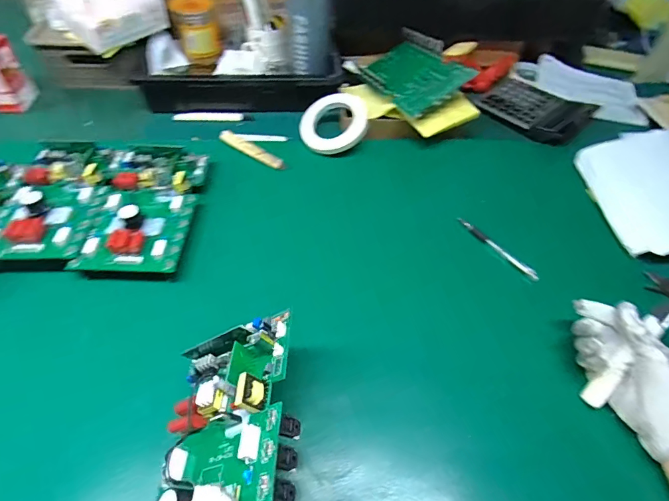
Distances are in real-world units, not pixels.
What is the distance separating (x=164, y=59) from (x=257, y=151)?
1.087ft

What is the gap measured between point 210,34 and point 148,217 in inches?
20.04

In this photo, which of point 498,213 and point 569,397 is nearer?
point 569,397

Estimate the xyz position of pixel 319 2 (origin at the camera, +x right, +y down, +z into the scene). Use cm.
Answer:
(-2.6, -43.6, 69.3)

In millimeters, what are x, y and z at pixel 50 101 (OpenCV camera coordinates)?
(-544, -287, 755)

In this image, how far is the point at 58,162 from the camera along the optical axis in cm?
57.0

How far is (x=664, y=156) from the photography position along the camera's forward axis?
640 mm

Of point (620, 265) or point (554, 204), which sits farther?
point (554, 204)

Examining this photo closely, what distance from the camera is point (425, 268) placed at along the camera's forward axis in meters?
0.577

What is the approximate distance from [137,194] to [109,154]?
0.342 feet

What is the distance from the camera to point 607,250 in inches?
22.99

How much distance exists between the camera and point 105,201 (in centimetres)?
54.0

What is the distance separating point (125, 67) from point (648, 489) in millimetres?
954

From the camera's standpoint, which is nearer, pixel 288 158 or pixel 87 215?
pixel 87 215

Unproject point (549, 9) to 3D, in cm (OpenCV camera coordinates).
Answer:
(55.7, -62.6, 102.1)

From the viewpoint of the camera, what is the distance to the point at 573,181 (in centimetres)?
66.5

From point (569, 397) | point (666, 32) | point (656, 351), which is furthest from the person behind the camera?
point (666, 32)

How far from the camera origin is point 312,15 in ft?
2.307

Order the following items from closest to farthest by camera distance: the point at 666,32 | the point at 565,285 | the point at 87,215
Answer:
the point at 87,215, the point at 565,285, the point at 666,32

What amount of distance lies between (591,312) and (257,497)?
39.2 cm

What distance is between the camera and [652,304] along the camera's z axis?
51.7 centimetres

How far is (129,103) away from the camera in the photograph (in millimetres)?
781

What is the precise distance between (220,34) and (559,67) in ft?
2.557
